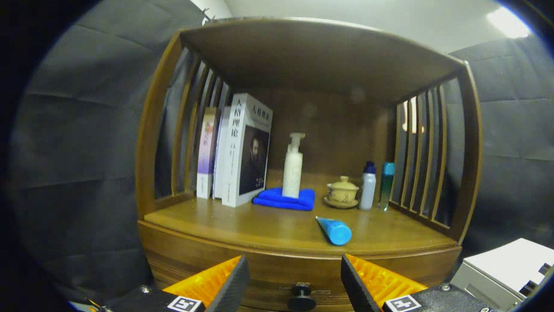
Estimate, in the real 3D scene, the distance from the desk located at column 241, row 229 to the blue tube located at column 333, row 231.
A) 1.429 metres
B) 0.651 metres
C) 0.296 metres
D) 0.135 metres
D
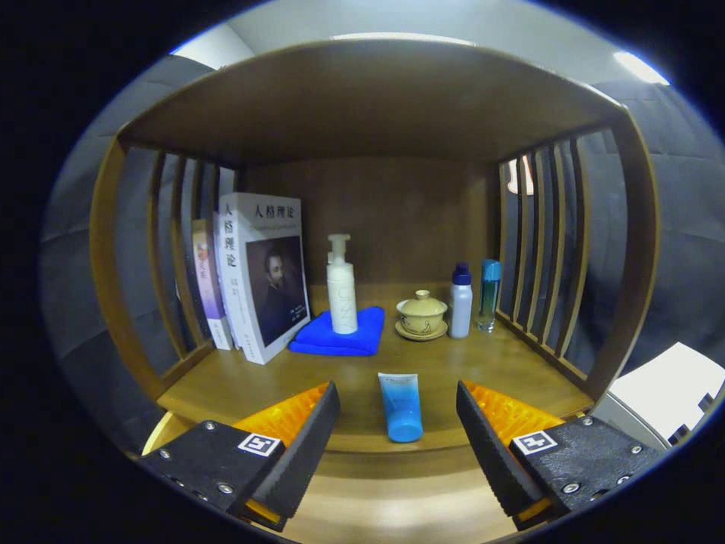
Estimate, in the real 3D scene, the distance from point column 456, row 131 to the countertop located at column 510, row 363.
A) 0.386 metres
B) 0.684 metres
A
